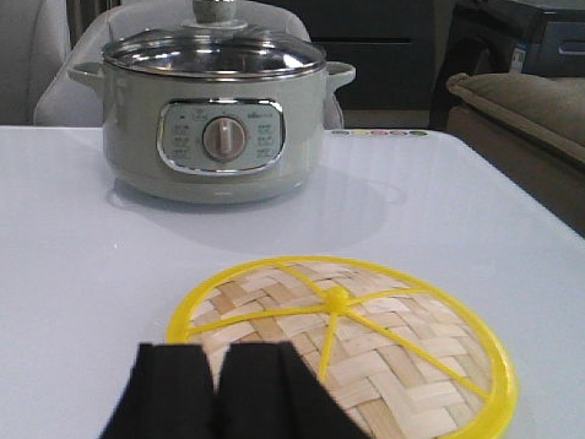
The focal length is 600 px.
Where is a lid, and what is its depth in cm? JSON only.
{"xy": [405, 358], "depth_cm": 35.6}
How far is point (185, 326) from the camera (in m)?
0.40
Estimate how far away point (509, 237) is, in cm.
58.2
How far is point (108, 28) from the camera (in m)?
0.97
